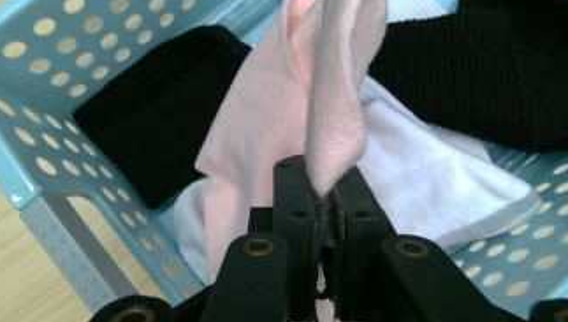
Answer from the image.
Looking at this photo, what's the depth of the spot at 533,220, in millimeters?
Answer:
174
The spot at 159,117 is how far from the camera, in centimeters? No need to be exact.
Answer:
21
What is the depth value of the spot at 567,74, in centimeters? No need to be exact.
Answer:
20
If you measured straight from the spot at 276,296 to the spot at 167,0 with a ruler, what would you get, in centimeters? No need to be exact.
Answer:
18
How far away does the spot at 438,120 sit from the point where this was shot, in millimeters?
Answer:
189
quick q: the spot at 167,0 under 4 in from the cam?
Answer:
No.
